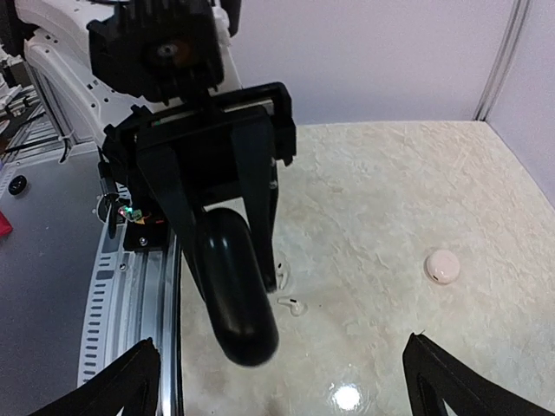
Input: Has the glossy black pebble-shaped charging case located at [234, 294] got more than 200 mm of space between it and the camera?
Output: no
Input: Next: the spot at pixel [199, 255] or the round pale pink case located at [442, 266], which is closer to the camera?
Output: spot at pixel [199, 255]
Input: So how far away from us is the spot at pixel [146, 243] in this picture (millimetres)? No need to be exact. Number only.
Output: 382
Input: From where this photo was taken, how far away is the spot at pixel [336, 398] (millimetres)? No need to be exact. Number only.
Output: 266
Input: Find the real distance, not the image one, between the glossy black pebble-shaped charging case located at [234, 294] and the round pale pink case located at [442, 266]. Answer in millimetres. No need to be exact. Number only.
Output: 342
